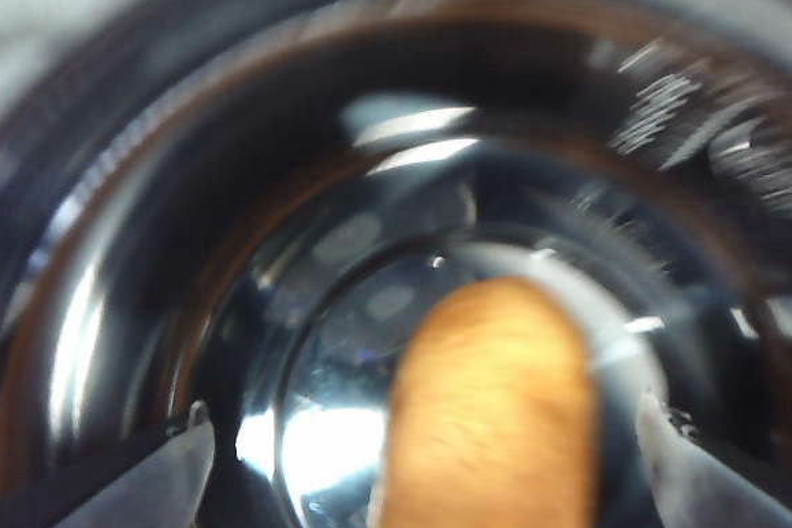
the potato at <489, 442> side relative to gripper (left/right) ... right
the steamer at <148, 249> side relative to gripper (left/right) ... left
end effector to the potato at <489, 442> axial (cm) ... 0.6
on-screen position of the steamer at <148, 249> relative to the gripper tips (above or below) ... above
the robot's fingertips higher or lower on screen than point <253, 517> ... higher
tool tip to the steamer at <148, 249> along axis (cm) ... 3.9
